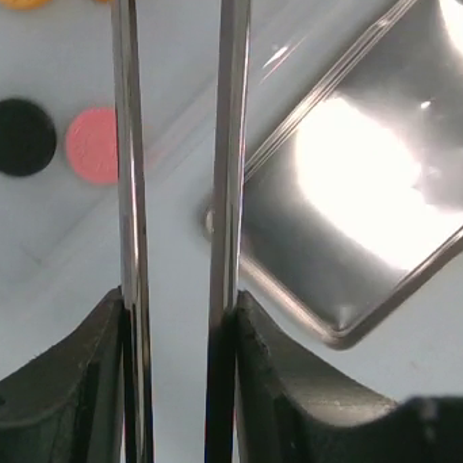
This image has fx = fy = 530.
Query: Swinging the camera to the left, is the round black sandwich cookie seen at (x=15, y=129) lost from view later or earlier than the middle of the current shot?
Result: later
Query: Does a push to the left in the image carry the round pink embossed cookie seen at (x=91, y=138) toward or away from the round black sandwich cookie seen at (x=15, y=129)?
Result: toward
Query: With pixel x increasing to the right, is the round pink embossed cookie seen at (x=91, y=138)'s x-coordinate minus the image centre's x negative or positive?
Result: negative
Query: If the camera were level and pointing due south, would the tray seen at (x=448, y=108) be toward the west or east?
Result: west
